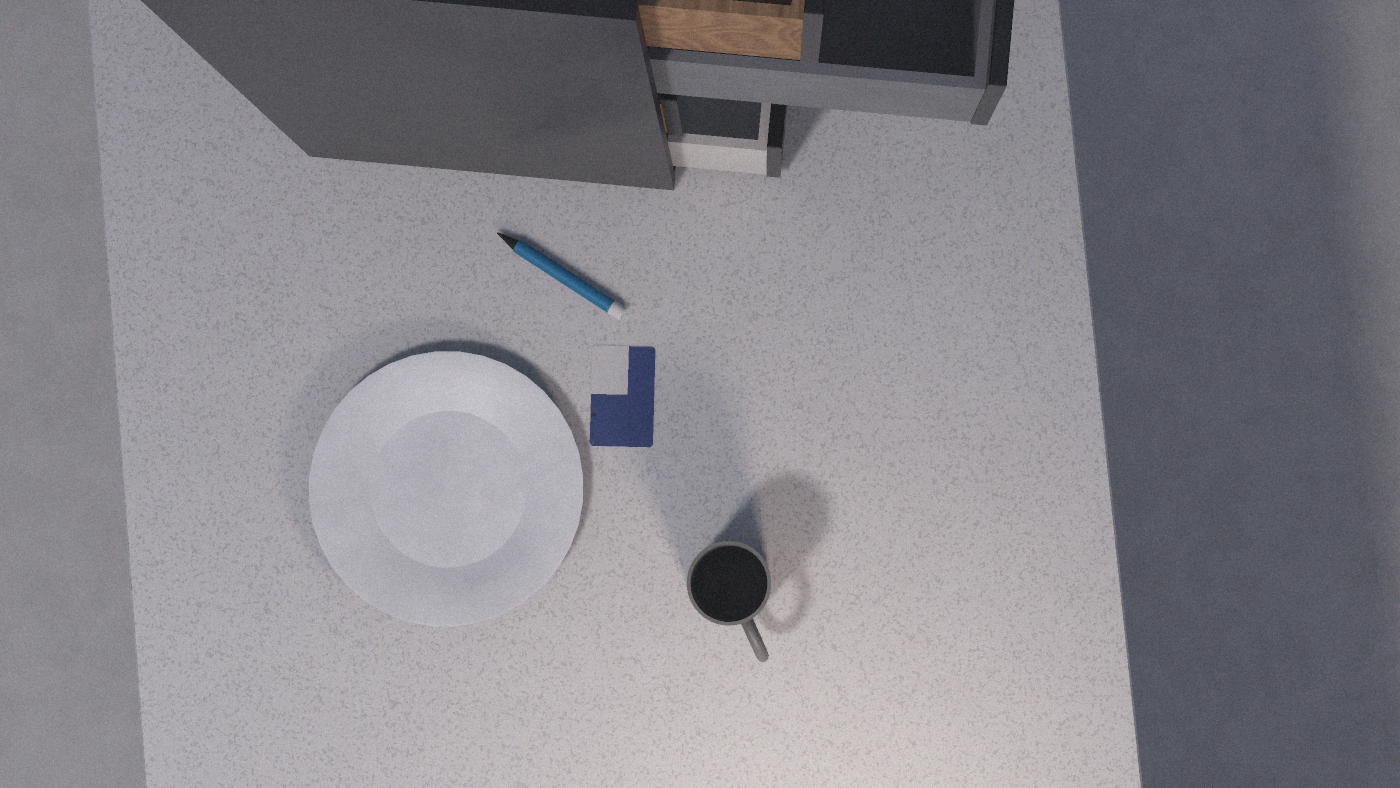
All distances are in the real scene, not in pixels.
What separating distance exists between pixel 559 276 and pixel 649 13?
0.584m

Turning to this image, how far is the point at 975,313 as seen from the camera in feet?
6.784

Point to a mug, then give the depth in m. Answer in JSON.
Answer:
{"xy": [731, 588], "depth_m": 2.052}

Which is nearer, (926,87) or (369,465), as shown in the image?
(926,87)

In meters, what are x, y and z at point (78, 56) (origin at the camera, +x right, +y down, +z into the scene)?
(-0.708, -0.384, 2.762)

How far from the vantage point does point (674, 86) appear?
172.9 centimetres

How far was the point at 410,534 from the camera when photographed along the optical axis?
206.2 centimetres

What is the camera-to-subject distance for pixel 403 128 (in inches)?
74.92

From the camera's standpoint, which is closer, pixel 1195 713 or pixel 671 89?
pixel 671 89

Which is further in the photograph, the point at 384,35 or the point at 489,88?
the point at 489,88

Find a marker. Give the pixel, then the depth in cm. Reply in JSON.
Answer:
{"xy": [565, 276], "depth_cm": 206.7}

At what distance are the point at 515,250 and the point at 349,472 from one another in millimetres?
236

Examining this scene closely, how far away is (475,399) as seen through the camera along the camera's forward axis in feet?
6.774

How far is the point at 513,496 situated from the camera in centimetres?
206.2

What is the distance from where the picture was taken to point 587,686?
2.053 m

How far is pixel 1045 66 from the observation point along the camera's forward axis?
208.2cm

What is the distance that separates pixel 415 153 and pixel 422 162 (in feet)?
0.146

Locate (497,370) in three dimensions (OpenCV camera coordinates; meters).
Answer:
(-0.172, -0.020, 2.056)

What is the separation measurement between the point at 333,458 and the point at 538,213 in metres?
0.273
